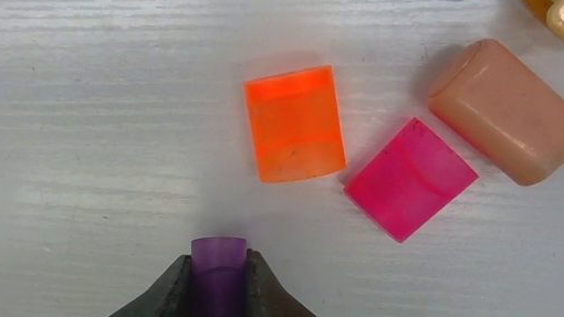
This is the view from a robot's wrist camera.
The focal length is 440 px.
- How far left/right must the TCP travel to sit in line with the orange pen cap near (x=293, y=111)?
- It comes to 22 mm right.
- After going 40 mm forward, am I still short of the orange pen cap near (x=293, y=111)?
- no
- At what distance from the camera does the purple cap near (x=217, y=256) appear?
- Depth: 130 mm.
